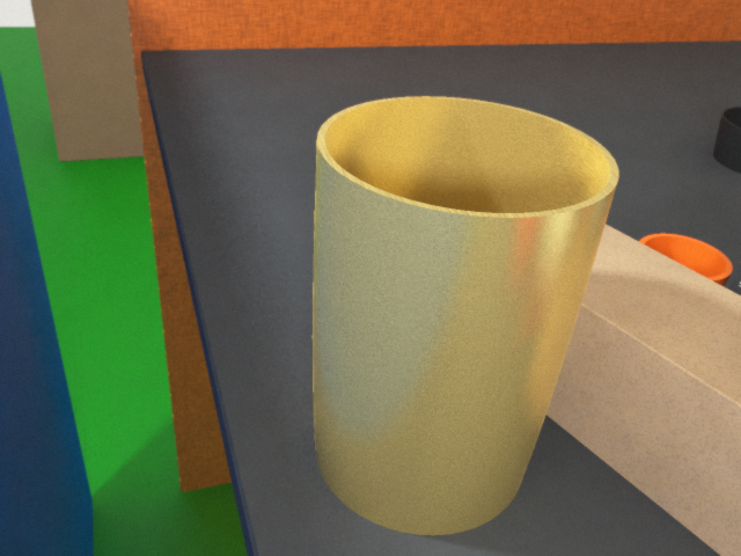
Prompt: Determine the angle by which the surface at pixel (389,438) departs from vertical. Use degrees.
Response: 2 deg

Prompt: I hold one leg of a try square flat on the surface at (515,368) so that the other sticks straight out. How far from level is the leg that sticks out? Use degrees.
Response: 1 deg

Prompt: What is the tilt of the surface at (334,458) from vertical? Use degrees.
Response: 3 deg

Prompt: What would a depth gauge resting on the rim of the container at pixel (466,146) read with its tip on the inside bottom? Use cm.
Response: 17.1 cm

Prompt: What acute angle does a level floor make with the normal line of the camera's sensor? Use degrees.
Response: 33 deg

